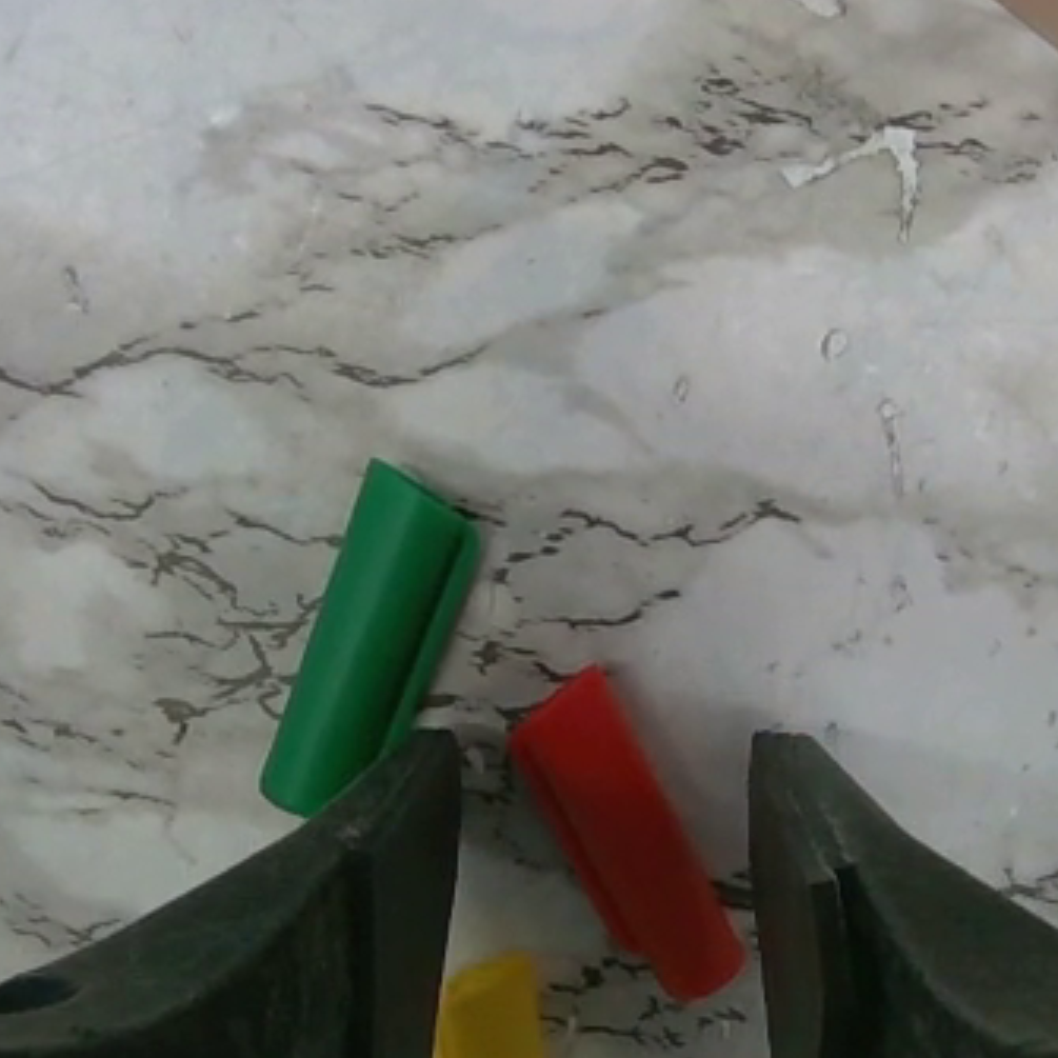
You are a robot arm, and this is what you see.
### If a gripper meant to grasp the leftmost of the red cap at x=576, y=753 or the green cap at x=408, y=557 in the image slipped onto the other one, which did it end up grasping?
the red cap

### Which way in the image would the red cap at x=576, y=753 need to slide to cover the green cap at x=408, y=557, right or left?
left

